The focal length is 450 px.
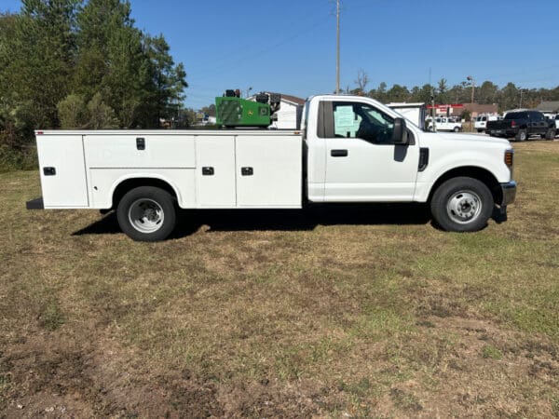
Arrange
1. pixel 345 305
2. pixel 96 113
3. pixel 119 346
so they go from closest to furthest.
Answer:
pixel 119 346 < pixel 345 305 < pixel 96 113

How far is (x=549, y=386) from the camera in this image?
303 centimetres

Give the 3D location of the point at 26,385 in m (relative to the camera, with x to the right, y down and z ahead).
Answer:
(-1.77, 1.23, 3.13)

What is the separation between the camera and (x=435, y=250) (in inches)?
234

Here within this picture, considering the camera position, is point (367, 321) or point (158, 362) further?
point (367, 321)

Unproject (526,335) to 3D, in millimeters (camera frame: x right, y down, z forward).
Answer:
(2049, 1046, 3709)

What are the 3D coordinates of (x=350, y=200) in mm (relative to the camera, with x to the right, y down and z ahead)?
(1028, -128, 6461)

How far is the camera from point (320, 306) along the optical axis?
170 inches

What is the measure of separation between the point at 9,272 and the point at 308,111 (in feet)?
14.5

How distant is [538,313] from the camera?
4.09 m

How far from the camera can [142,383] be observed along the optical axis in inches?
124

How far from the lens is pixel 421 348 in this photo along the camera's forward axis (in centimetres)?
354

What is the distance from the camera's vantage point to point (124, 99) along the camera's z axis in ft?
104

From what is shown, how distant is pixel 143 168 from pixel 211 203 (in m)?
1.02

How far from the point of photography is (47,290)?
4793 mm

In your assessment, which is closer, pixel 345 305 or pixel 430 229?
pixel 345 305

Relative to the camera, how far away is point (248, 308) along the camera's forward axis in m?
4.29

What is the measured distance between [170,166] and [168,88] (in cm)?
4497

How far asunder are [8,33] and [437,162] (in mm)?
47344

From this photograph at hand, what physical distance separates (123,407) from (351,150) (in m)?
4.49

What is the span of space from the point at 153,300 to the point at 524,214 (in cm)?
667

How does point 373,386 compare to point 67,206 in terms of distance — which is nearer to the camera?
point 373,386

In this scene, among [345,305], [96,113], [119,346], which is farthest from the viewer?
[96,113]
